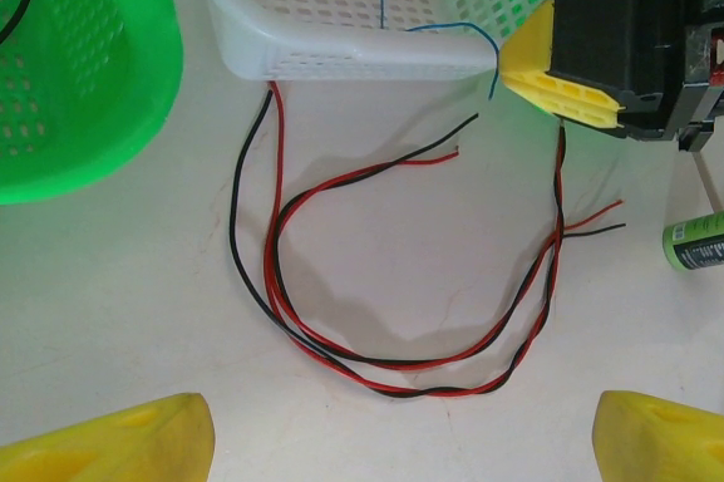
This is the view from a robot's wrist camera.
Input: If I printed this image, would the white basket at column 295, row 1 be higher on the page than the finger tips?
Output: yes
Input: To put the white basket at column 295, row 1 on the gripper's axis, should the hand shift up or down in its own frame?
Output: up
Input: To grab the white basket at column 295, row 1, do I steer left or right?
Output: left
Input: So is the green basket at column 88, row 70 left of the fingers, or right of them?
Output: left
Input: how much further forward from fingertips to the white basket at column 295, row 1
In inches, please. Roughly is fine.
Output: 12
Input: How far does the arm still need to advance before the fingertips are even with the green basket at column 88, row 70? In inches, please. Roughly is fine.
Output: 7
